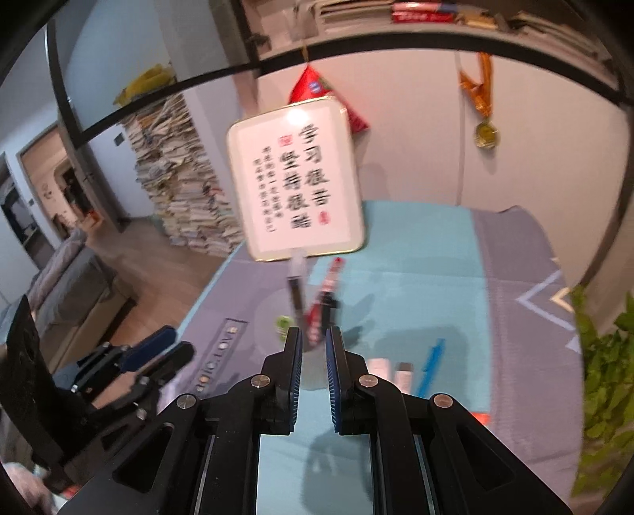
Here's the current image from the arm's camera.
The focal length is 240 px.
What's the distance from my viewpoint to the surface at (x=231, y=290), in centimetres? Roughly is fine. approx. 38 centimetres
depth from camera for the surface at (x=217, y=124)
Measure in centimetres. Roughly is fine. approx. 61 centimetres
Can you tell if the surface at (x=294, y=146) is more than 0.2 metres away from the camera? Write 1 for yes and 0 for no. 1
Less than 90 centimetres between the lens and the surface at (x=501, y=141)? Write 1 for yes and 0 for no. 1
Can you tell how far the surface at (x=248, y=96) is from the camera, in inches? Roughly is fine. approx. 21 inches
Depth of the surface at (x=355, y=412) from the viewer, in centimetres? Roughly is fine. approx. 7 centimetres
